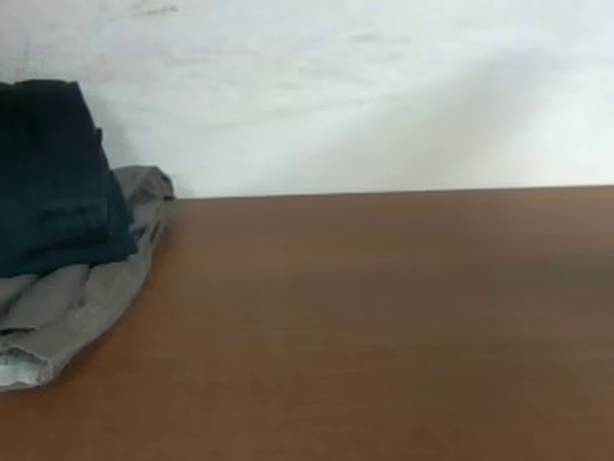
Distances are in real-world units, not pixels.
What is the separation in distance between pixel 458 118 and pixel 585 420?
1.114 feet

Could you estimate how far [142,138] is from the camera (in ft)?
1.94

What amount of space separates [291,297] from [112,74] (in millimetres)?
261

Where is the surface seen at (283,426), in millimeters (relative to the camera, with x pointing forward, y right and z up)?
(343, -13, -106)

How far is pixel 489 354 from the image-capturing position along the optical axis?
405 millimetres

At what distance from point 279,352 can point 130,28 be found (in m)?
0.32

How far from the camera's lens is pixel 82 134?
51.7 centimetres

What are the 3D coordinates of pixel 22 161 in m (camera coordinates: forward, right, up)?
(0.475, -0.209, 0.050)

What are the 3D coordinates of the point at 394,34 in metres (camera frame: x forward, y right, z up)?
(0.578, 0.076, 0.170)

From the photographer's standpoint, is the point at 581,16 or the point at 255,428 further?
the point at 581,16

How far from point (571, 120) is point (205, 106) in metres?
0.35

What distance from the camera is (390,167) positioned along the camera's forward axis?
24.85 inches

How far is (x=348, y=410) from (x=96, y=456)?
0.14m

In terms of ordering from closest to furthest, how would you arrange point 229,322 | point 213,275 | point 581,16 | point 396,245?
1. point 229,322
2. point 213,275
3. point 396,245
4. point 581,16

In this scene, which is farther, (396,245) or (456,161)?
(456,161)

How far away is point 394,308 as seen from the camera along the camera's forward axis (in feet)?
1.48

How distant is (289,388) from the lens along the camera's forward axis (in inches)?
14.67

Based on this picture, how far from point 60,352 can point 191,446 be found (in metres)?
0.11

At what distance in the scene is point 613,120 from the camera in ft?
2.09

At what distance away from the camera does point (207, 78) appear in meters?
0.57

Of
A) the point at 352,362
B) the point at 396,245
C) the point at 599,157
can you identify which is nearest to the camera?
the point at 352,362

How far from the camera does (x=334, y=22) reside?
56.8cm
